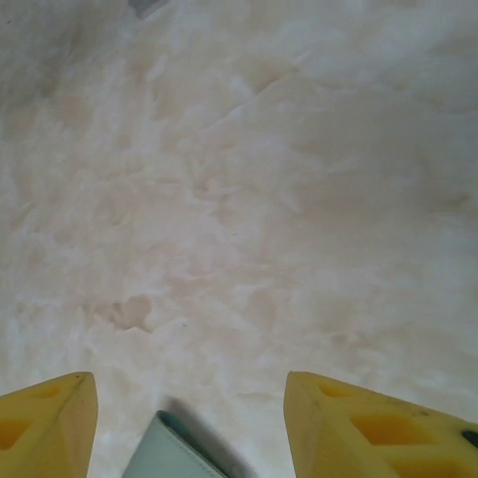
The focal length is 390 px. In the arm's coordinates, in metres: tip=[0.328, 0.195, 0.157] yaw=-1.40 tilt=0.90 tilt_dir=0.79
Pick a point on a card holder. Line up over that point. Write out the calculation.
Card holder: at (168, 456)
Spot straight below the gripper: (348, 362)
Gap right in the image ≈ -0.110 m
Gap up in the image ≈ -0.059 m
Image right, in the arm's axes = (cos(yaw), sin(yaw)) = (cos(-1.40), sin(-1.40)) = (0.170, -0.985)
Image up, in the arm's axes = (-sin(yaw), cos(yaw)) = (0.985, 0.170)
Move = gap right × image right + gap up × image up = -0.110 × (0.170, -0.985) + (-0.059) × (0.985, 0.170) = (-0.077, 0.098) m
Goal = tip + move = (0.328, 0.195) + (-0.077, 0.098) = (0.251, 0.293) m
Distance to move = √((-0.077)² + 0.098²) = 0.125 m
Lined up before the move (within 0.02 m)? 0.125 ≥ 0.02, so no
